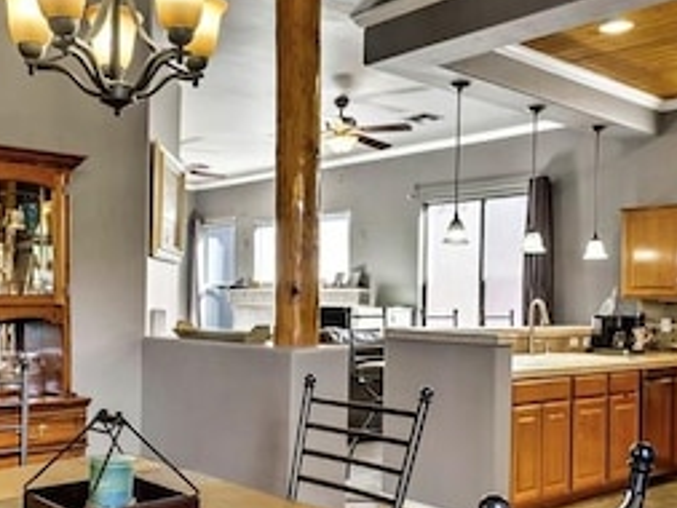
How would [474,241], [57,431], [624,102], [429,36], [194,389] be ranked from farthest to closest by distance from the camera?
[474,241] → [624,102] → [429,36] → [194,389] → [57,431]

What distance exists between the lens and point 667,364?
6182mm

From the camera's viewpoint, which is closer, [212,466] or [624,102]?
[212,466]

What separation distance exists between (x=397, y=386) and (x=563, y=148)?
155 inches

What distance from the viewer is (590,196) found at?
7931 millimetres

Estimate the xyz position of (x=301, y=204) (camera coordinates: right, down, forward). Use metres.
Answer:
(-0.19, -0.22, 3.83)

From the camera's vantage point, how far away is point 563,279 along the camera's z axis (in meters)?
8.16

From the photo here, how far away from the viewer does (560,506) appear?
5274 millimetres

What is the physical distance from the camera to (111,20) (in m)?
2.35

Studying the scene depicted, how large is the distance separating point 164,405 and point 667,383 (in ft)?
12.5

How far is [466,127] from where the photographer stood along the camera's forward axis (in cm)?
848

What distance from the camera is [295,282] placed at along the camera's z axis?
3835mm

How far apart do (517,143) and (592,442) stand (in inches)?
151

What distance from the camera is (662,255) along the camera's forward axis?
7.17m

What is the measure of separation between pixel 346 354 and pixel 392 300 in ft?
19.4

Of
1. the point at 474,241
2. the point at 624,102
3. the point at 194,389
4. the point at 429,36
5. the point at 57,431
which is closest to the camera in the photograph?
the point at 57,431

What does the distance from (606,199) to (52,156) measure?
5564 millimetres

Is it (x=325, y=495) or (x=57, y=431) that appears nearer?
(x=57, y=431)

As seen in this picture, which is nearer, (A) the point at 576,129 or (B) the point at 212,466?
(B) the point at 212,466

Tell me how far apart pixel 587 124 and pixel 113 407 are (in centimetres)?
473

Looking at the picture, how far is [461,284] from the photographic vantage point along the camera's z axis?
9.32 m

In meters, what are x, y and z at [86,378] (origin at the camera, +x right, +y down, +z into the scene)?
(-1.27, 0.63, 4.08)

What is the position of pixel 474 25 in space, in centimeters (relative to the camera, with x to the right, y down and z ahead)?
(72, -124, 467)
